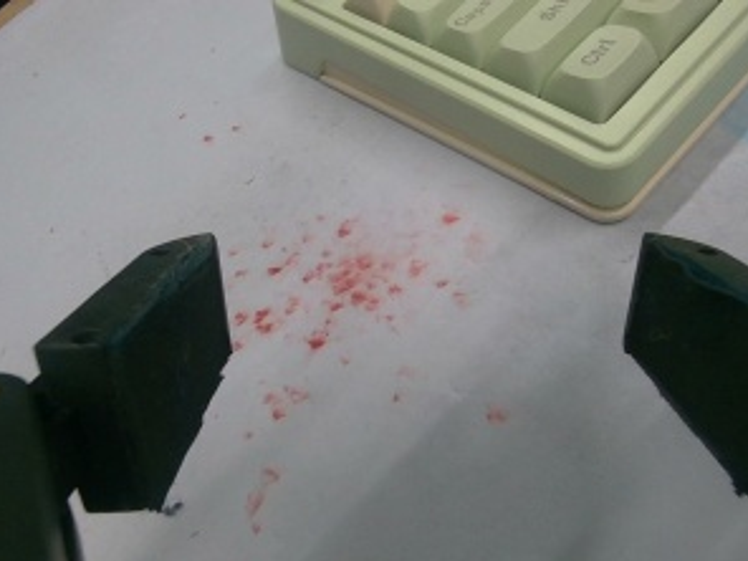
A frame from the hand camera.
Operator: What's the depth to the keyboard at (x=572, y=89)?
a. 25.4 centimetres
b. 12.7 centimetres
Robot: b
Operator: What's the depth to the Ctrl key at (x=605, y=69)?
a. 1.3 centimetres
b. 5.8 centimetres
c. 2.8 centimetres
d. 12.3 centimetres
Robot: d
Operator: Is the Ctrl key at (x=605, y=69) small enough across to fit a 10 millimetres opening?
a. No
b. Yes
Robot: a
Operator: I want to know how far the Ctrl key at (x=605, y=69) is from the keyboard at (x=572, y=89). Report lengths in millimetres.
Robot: 8 millimetres
